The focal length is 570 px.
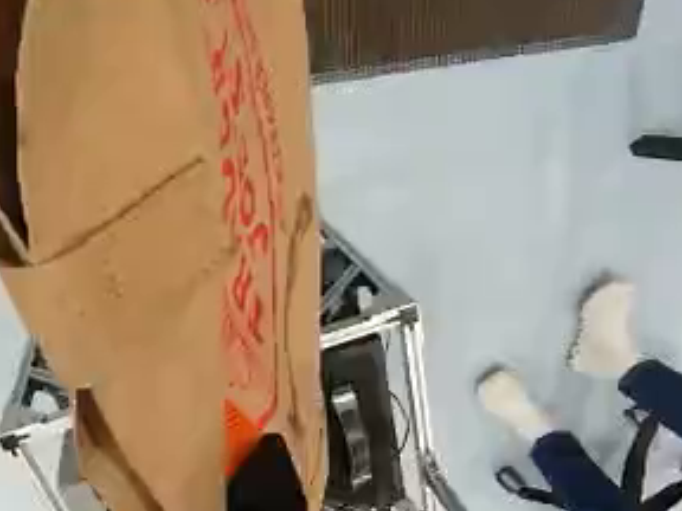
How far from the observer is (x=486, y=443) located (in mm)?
1699

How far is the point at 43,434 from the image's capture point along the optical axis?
598 millimetres

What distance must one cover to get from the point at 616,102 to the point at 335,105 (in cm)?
63.6

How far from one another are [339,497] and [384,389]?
0.187m

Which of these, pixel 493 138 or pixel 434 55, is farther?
pixel 493 138

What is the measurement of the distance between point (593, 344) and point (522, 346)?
19.0 centimetres

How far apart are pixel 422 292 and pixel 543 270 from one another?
31.1 centimetres

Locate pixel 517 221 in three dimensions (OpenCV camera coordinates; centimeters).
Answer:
(39.1, -7.3, 146.0)

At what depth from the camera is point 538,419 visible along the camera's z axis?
171.3cm

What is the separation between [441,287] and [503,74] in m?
0.475

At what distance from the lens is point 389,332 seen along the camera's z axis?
77.6 centimetres

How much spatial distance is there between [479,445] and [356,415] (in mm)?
1022

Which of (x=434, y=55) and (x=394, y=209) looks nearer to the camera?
(x=434, y=55)

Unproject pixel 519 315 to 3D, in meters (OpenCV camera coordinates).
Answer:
(0.435, 0.159, 1.567)

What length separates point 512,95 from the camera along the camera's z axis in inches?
52.78

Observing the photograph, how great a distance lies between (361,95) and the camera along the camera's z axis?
121.8cm

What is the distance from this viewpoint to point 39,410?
2.043 ft

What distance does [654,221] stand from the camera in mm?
1597

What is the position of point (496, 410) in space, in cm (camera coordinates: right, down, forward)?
(41.3, 43.0, 165.8)

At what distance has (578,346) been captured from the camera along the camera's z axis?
5.432ft
